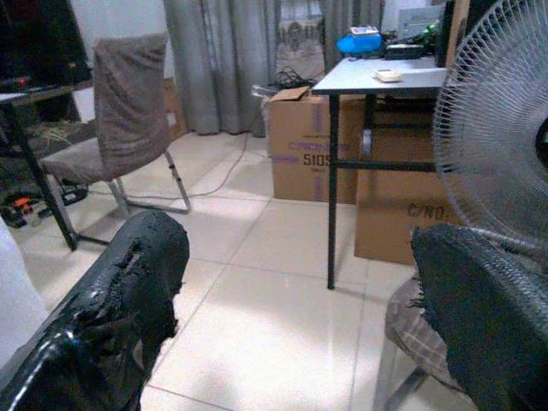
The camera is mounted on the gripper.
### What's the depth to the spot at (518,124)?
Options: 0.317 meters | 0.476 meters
0.476 meters

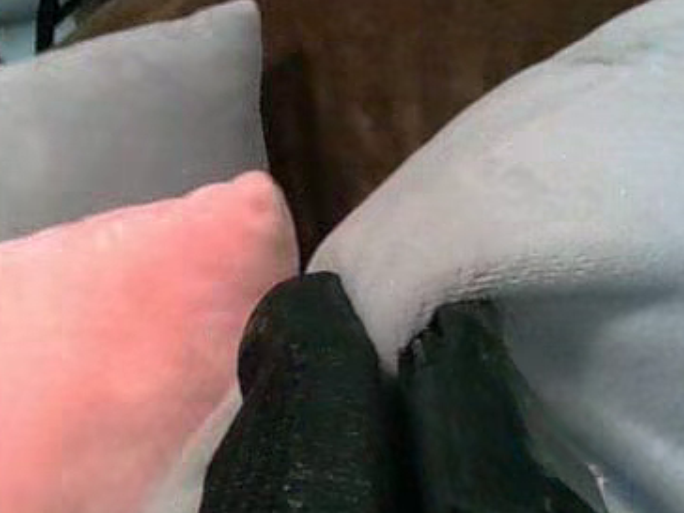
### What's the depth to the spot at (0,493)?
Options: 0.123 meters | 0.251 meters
0.251 meters

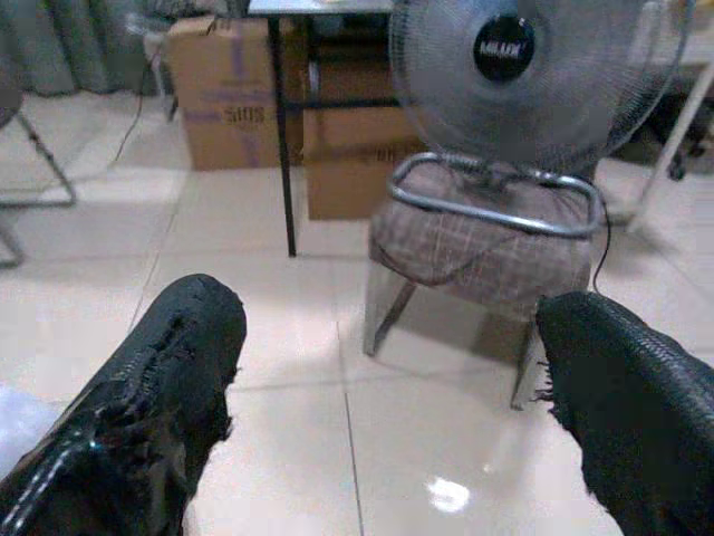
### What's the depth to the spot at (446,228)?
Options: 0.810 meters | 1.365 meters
0.810 meters

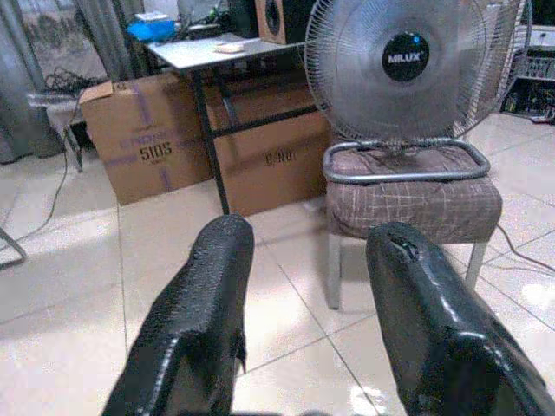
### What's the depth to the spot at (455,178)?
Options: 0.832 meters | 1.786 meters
0.832 meters

